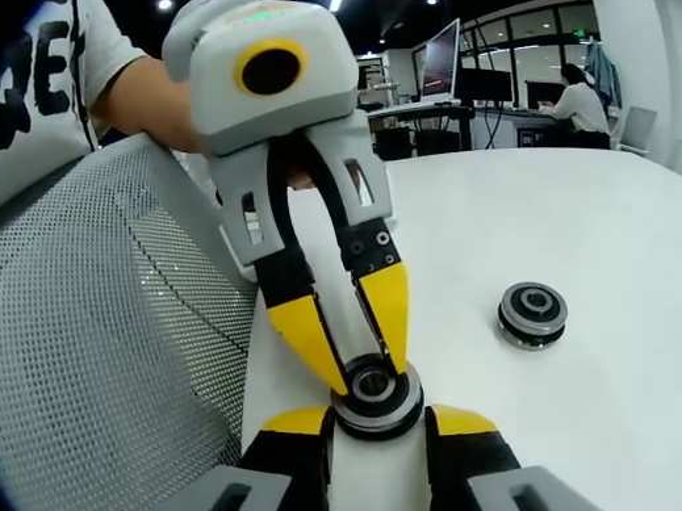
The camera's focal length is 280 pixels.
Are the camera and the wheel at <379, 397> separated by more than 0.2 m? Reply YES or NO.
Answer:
NO.
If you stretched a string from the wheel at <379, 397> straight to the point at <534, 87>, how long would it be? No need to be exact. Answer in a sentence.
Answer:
The wheel at <379, 397> and the point at <534, 87> sit about 3.56 m from each other.
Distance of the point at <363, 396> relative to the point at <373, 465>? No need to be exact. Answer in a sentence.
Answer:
The straight-line distance between the point at <373, 465> and the point at <363, 396> is 0.03 m.
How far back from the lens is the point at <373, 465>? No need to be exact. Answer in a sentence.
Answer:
From the viewpoint of this photo, the point at <373, 465> is 0.09 m away.
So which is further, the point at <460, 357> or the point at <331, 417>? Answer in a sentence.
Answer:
Between the point at <460, 357> and the point at <331, 417>, the object deeper in the scene is the point at <460, 357>.
